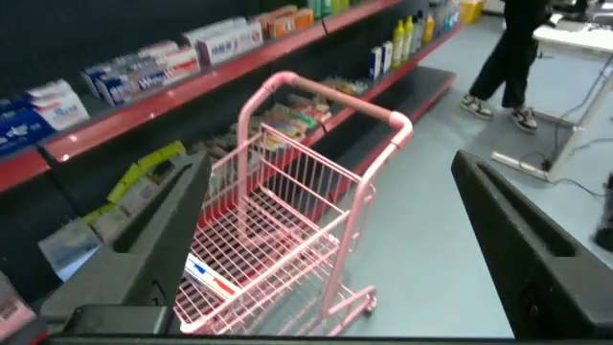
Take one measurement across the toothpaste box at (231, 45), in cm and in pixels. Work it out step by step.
Real size ≈ 6.5 cm
Edge pixels: (227, 32), (235, 55)
Apparent size = √((235 − 227)² + (55 − 32)²) = 24 px
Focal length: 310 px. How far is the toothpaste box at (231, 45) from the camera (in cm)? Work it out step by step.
Distance = focal length × real size ÷ apparent size = 310 × 6.5 ÷ 24 = 84.0 cm
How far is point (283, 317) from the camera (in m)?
1.254
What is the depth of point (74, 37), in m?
0.831
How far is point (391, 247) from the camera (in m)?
1.441
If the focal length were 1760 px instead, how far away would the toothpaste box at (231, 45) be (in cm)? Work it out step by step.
Distance = focal length × real size ÷ apparent size = 1760 × 6.5 ÷ 24 = 476.7 cm
